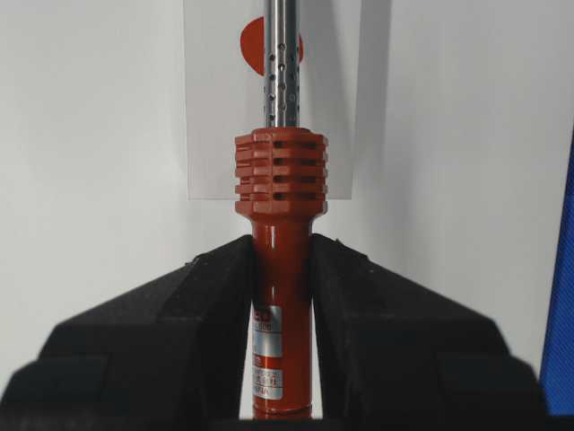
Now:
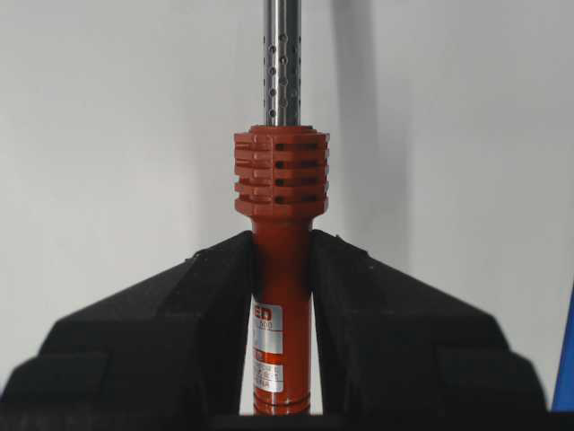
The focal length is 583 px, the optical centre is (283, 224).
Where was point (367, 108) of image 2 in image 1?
hidden
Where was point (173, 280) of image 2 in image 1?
on the gripper
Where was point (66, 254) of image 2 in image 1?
hidden
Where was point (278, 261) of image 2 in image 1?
moved
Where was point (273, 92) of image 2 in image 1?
moved
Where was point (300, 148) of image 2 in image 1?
moved
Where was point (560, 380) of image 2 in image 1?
out of view
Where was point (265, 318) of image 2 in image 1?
moved
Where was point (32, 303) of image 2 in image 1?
out of view
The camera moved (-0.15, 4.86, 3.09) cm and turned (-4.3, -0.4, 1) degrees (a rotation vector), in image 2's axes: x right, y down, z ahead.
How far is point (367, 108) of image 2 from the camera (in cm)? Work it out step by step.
Match in image 1: hidden, so can't triangulate
Estimated depth: about 19.9 cm
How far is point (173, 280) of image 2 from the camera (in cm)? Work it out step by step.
Match in image 1: it moves with the camera, so can't triangulate
Estimated depth: about 10.7 cm
